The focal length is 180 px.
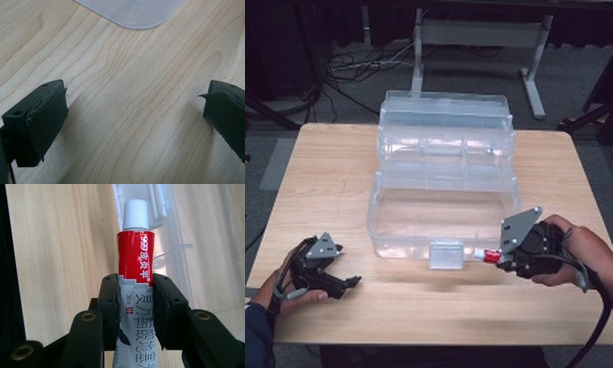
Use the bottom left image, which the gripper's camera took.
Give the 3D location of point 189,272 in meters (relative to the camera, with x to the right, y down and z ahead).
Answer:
(0.102, -0.005, 0.267)

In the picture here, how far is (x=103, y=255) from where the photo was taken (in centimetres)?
24.1

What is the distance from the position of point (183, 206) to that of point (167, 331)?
0.25 meters

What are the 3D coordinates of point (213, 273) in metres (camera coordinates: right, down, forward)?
(0.143, -0.004, 0.276)

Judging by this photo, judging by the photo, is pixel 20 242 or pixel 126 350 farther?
pixel 20 242

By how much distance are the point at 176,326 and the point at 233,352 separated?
0.03 m

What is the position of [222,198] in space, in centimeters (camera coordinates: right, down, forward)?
(16.8, -13.0, 29.1)

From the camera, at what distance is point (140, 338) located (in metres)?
0.09

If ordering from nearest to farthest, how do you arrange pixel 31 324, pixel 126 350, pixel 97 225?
pixel 126 350, pixel 31 324, pixel 97 225

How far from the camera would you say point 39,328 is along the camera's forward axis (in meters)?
0.22

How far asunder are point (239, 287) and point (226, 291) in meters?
0.03

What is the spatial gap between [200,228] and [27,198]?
255mm

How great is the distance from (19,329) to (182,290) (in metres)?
0.23

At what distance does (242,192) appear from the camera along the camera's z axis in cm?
30.0

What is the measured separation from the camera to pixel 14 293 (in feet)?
0.72

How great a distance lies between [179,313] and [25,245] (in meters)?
0.22

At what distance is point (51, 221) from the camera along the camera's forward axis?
230 millimetres

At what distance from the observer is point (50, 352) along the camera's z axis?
5.9 cm

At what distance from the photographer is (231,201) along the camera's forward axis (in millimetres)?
294

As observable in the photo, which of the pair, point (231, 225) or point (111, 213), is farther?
point (231, 225)

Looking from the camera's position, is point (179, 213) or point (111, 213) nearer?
point (111, 213)

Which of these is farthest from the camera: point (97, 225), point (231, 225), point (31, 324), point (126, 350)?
point (231, 225)

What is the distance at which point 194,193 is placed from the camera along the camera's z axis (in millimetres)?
280
